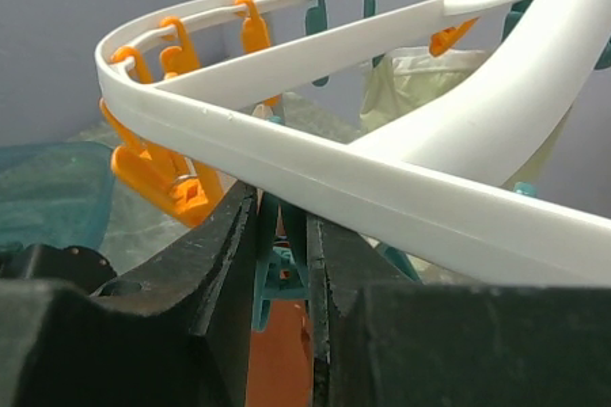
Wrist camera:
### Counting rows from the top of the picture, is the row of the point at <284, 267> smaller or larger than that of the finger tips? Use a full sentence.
The row number is larger for the point at <284, 267>.

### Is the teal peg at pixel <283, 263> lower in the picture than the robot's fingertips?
Yes.

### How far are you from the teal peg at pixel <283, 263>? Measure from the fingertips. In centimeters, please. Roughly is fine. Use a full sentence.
Distance from the claw tips to the teal peg at pixel <283, 263> is estimated at 2 cm.

